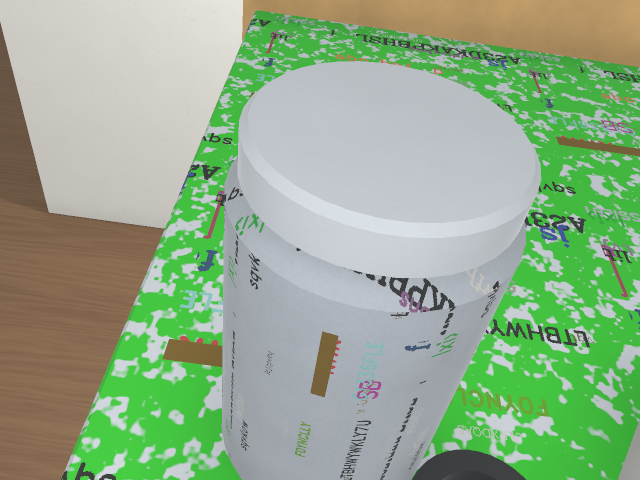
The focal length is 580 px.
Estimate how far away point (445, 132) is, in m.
0.135
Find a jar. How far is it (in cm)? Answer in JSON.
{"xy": [362, 264], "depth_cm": 11.5}
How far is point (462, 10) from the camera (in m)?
0.490
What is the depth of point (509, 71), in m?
0.473
